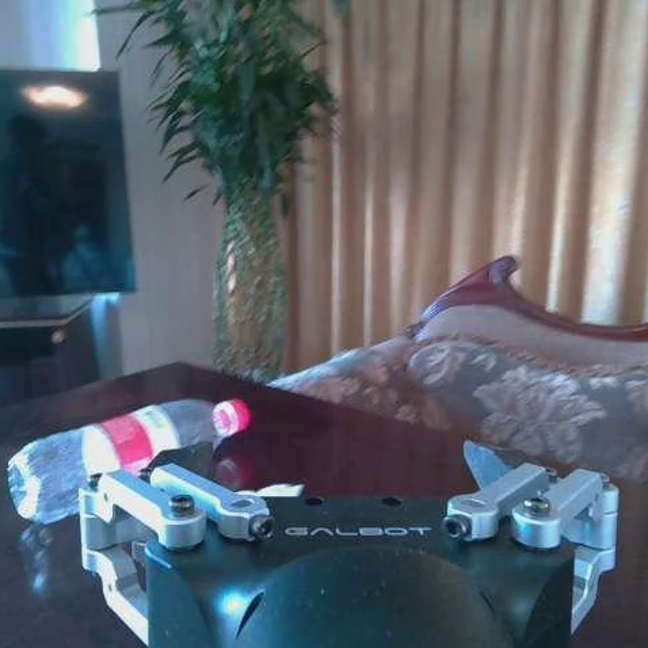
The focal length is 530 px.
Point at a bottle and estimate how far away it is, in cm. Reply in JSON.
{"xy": [46, 471], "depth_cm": 38.6}
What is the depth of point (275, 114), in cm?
193.7
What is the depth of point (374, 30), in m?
2.388
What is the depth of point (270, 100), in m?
1.893
